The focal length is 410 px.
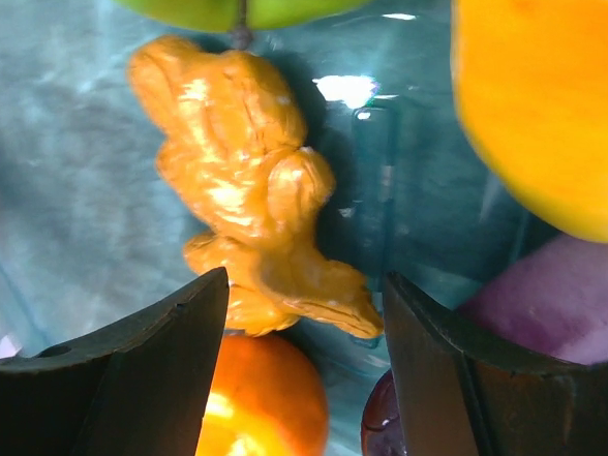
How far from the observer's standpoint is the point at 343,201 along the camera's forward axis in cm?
15.7

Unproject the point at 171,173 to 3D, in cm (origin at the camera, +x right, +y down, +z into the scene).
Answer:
(-4.8, -2.0, 14.9)

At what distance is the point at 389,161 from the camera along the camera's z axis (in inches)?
5.52

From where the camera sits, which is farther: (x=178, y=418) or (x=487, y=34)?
(x=178, y=418)

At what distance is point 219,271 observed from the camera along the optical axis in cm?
14.4

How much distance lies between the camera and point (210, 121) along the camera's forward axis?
131 millimetres

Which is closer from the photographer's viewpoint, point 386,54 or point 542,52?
point 542,52

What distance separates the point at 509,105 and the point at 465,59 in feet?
0.04

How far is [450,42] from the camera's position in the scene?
0.11 metres

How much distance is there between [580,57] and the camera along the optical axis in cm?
6.3

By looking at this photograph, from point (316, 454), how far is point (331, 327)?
5.7 cm

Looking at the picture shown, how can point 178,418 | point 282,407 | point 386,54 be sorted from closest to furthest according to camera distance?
point 178,418, point 386,54, point 282,407

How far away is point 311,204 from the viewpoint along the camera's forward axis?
0.13 m

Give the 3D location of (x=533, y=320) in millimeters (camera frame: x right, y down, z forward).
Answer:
(58, 23, 101)

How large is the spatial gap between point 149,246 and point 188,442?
0.473ft

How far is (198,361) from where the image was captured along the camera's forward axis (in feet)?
0.38

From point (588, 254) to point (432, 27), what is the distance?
74mm

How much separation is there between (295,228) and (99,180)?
0.14 metres

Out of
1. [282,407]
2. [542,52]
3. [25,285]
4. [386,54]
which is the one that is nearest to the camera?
[542,52]

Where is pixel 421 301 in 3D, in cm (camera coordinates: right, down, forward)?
(3.1, 2.0, 10.8)

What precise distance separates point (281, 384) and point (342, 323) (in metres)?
0.06

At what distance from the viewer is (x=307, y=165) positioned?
126 millimetres
